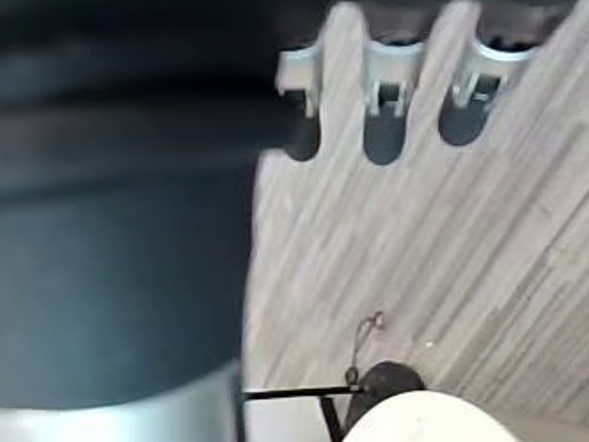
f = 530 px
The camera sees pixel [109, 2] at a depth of 0.056m.
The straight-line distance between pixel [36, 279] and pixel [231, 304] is 0.027m.
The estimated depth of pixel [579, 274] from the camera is 0.792m.
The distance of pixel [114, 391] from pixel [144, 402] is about 0.005m.
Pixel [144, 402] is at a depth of 0.080m.
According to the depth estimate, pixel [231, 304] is 0.082m from the camera.
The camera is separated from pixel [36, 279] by 0.072m.
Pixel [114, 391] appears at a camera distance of 0.081m.
